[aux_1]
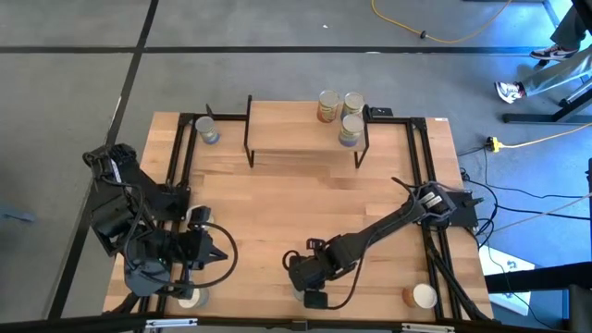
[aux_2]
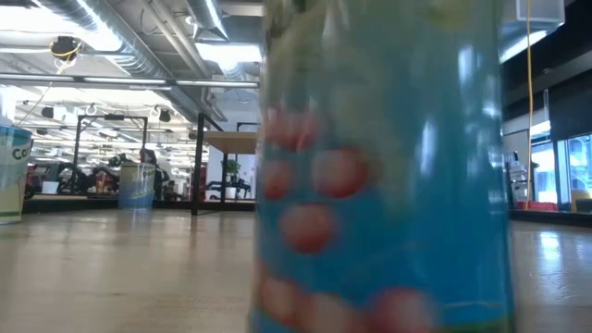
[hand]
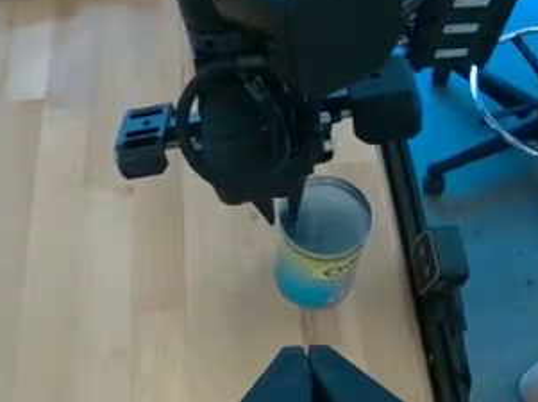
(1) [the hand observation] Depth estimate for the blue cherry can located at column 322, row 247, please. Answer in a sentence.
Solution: Its depth is about 413 mm.
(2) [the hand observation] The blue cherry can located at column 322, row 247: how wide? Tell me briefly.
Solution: Close to 57 mm.
